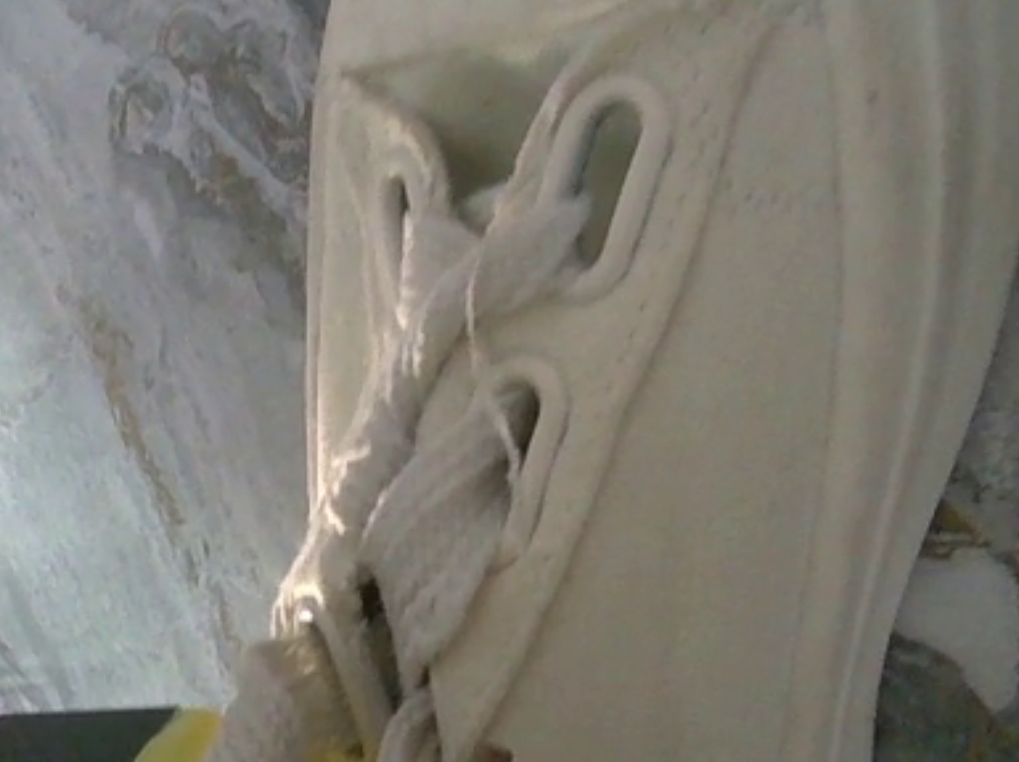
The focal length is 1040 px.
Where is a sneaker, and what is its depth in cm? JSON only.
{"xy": [673, 133], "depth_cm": 11.3}
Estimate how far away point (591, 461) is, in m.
0.11
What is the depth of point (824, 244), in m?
0.11
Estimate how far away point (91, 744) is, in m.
0.12
